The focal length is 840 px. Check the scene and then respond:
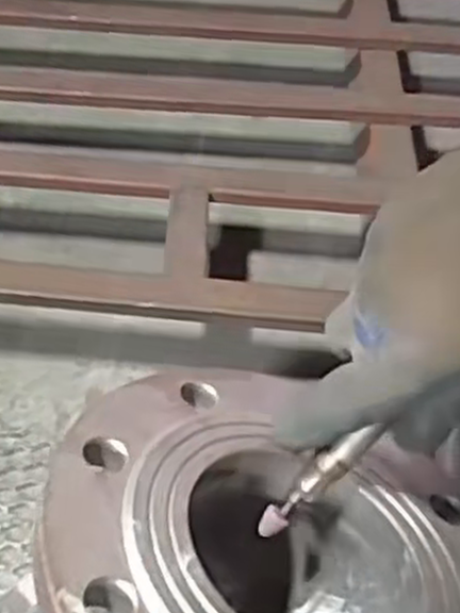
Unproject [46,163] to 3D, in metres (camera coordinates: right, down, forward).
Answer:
(-0.198, -0.153, 0.887)

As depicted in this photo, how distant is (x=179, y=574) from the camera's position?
1.074ft

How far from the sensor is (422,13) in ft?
4.280

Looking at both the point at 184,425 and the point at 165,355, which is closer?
the point at 184,425

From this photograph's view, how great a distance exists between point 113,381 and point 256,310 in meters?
0.191

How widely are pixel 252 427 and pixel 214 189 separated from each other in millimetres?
512

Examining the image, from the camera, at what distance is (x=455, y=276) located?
308 mm

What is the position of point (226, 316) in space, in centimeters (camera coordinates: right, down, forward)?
(-0.4, 0.8, 77.8)

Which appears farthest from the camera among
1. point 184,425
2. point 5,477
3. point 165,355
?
point 165,355

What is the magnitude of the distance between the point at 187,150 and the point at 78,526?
2.751 ft

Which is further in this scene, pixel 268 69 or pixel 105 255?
pixel 268 69

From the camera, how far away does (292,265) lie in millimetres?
989

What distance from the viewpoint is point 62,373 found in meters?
0.868

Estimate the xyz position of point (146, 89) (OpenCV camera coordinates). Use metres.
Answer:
(-0.103, -0.266, 1.011)

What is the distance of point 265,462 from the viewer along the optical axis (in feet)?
1.329

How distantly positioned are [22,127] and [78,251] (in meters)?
0.237

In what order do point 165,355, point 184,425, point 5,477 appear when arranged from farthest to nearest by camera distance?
point 165,355 > point 5,477 > point 184,425

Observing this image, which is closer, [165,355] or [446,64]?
[165,355]

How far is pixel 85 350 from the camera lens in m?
0.887

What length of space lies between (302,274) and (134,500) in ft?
2.150

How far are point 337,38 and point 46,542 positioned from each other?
0.959 metres

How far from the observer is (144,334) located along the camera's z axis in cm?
90.2

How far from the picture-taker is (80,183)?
887 millimetres
